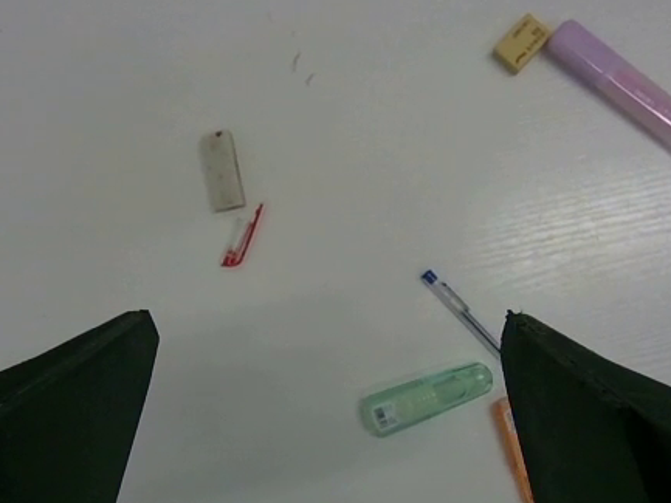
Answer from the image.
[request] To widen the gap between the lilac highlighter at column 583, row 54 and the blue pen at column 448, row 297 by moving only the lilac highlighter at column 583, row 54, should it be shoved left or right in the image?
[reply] Right
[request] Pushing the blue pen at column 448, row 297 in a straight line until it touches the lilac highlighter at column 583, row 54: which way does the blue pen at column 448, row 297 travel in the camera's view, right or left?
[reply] Right
